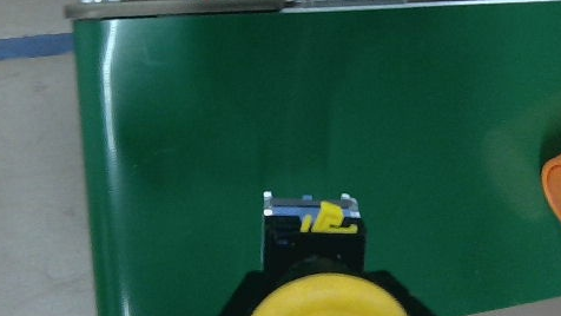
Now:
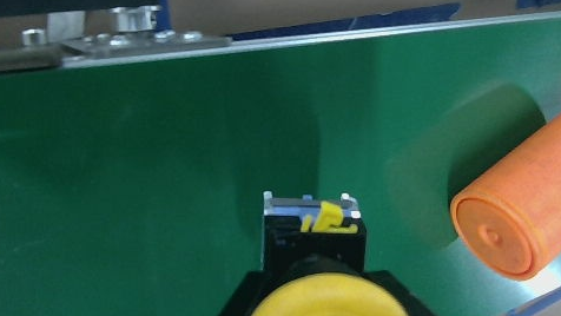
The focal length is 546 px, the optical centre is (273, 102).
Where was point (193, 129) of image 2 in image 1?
[372, 67]
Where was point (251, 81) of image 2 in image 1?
[420, 33]
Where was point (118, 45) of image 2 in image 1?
out of view
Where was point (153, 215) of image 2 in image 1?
[336, 131]
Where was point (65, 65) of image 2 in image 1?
[283, 10]
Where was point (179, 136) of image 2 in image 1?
[360, 71]
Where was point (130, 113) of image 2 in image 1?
[326, 50]
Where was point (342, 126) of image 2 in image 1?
[495, 78]
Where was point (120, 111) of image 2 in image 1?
[319, 47]
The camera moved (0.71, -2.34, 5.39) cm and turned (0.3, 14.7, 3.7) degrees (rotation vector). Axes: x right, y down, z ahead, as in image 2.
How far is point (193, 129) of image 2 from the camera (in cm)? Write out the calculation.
Same point in image 1: (372, 67)
Lens distortion: small
Corrected for the turn = (372, 67) rotated by (-0.3, -14.7, -3.7) degrees = (229, 69)
Parallax in y = 69 - 129 = -60 px
Pixels from centre = 69 - 102 = -33 px
Depth = (focal length * move down - pixels from centre * move ahead) / parallax = (546 * (-2.34) - (-33) * 5.39) / (-60) = (-1277.64 - (-177.87)) / (-60) = -1099.77 / (-60) = 18.3 cm
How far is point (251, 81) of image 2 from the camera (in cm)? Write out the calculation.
Same point in image 1: (420, 33)
Lens distortion: small
Corrected for the turn = (420, 33) rotated by (-0.3, -14.7, -3.7) degrees = (272, 34)
Parallax in y = 34 - 81 = -47 px
Pixels from centre = 34 - 102 = -68 px
Depth = (focal length * move down - pixels from centre * move ahead) / parallax = (546 * (-2.34) - (-68) * 5.39) / (-47) = (-1277.64 - (-366.52)) / (-47) = -911.12 / (-47) = 19.4 cm
